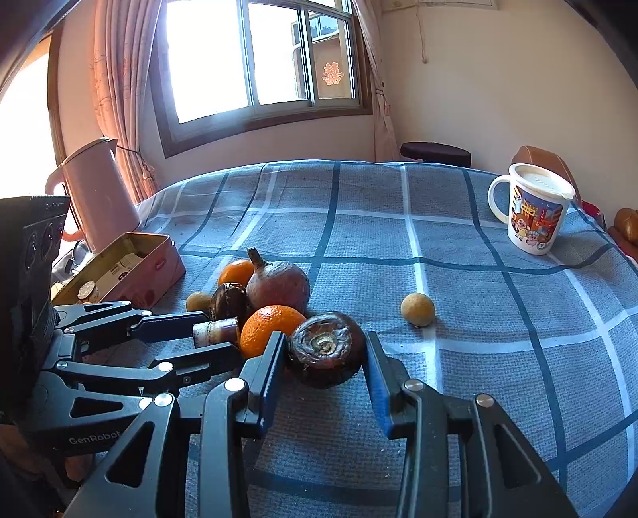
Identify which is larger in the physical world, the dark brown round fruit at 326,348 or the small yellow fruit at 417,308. the dark brown round fruit
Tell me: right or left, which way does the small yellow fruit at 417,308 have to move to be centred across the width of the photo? left
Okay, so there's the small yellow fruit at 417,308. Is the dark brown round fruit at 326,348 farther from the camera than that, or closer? closer
